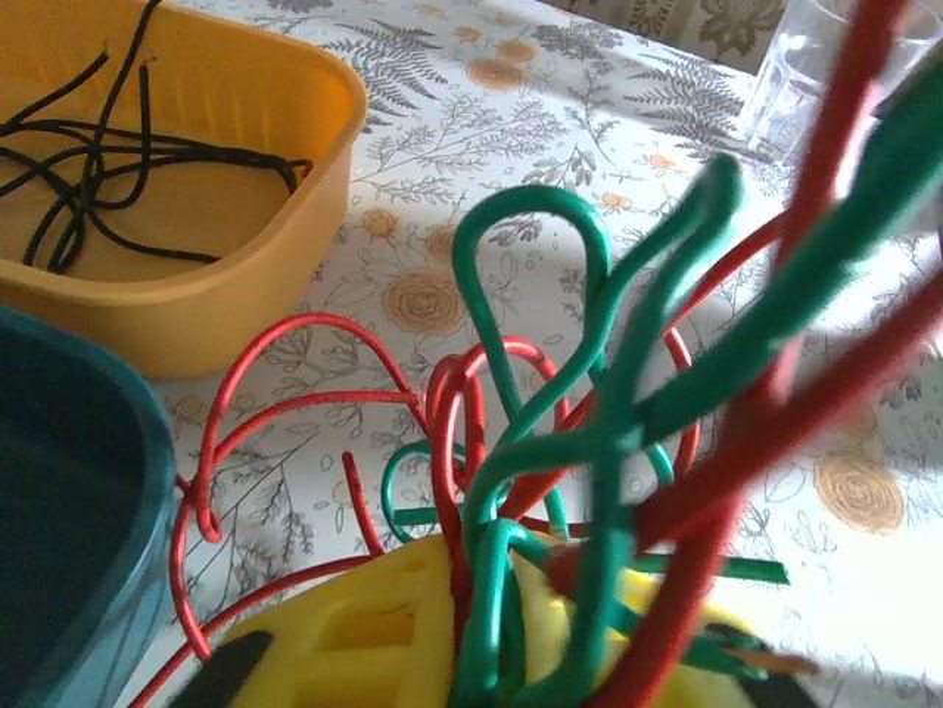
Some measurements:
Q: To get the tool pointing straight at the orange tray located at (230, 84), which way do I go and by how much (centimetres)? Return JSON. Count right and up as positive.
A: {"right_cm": -12.1, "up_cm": 6.9}
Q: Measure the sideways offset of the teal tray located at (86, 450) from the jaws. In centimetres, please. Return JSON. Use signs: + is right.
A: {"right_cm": -13.2}
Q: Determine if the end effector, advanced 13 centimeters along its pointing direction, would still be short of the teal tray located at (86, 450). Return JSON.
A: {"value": false}
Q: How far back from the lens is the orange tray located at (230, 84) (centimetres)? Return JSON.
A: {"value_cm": 27.5}
